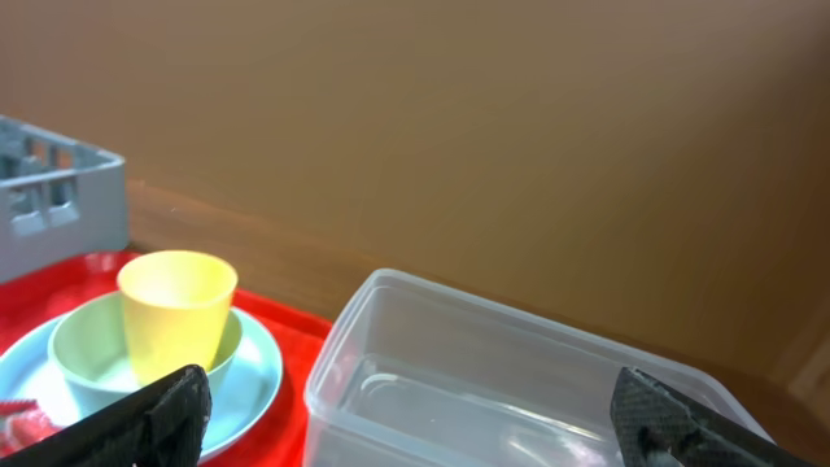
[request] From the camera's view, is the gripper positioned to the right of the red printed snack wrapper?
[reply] Yes.
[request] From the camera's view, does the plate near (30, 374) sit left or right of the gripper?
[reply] Left.
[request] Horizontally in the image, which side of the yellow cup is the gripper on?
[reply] Right.
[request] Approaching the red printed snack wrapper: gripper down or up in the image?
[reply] Down.
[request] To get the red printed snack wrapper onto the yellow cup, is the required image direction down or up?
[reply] Up.
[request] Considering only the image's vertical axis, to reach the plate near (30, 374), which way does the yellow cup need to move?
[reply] Down.
